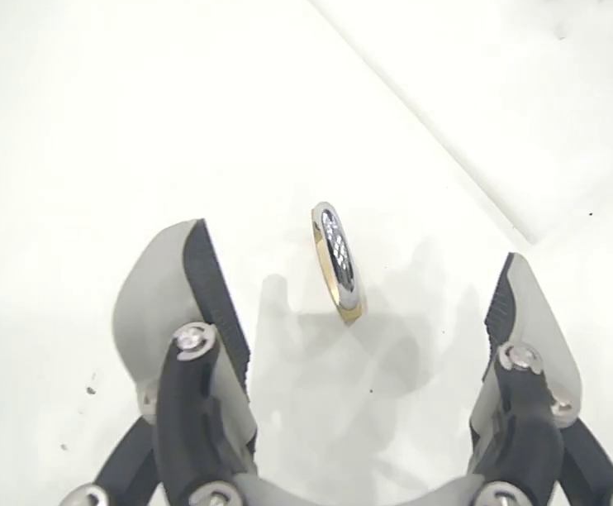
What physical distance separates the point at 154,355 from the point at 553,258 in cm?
17.4

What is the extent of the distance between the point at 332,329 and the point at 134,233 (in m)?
0.10

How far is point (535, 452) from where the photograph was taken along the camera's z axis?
2.65 inches

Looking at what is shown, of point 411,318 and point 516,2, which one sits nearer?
point 411,318

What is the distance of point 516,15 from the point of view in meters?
0.20

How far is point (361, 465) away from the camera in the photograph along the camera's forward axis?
0.17m

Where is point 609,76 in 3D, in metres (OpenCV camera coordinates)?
(0.161, -0.095, 0.186)

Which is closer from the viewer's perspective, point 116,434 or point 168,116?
point 116,434

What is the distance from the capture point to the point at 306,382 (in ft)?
0.58

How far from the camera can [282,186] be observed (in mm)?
193

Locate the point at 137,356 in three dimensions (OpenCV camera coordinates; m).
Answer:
(-0.038, 0.024, 0.095)

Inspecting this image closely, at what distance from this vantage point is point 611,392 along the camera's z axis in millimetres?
162

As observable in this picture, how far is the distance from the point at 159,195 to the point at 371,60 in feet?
0.41

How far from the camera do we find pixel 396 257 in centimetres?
18.2

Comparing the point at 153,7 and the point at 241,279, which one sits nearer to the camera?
the point at 241,279

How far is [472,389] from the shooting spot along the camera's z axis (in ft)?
0.55

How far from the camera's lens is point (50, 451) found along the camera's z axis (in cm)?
18.2

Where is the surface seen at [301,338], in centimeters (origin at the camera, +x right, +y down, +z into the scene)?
(-0.2, 3.8, 18.0)

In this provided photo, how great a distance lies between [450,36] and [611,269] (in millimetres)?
145

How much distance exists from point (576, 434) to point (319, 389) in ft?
0.36

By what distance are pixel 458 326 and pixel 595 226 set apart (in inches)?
3.38
